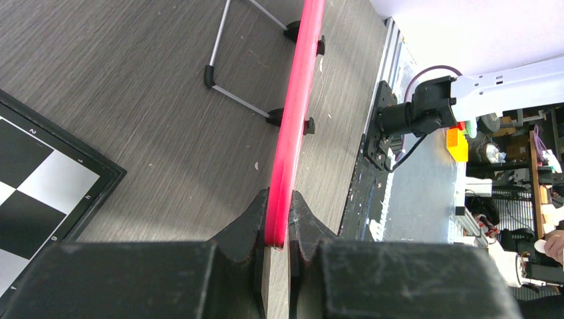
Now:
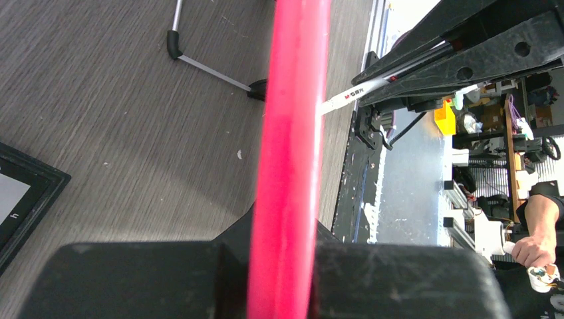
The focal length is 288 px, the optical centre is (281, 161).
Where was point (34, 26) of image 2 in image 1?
[110, 59]
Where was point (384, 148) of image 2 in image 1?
[391, 170]
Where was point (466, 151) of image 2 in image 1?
[489, 181]
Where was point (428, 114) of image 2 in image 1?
[440, 141]
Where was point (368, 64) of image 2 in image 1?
[379, 92]
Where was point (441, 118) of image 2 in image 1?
[453, 145]
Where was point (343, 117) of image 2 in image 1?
[352, 140]
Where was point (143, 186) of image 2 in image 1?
[177, 185]
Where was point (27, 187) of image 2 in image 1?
[98, 176]
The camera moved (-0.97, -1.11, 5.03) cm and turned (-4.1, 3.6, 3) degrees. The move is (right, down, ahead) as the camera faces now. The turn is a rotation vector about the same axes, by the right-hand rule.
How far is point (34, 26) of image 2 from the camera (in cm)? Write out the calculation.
In image 1: (110, 59)
Lens distortion: small
Corrected for the turn = (110, 59) rotated by (4.1, -3.6, -3) degrees = (73, 41)
Parallax in x = 73 - 34 = 39 px
Pixels from centre = 73 - 281 = -208 px
Depth = (focal length · move right - pixels from centre · move ahead) / parallax = (288 · (-0.97) - (-208) · 5.03) / 39 = (-279.36 - (-1046.24)) / 39 = 766.88 / 39 = 19.7 cm
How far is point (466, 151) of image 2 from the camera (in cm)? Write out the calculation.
In image 1: (489, 181)
Lens distortion: small
Corrected for the turn = (489, 181) rotated by (4.1, -3.6, -3) degrees = (463, 150)
Parallax in x = 463 - 466 = -3 px, too small to triangulate
Estimated depth ≈ 335.5 cm
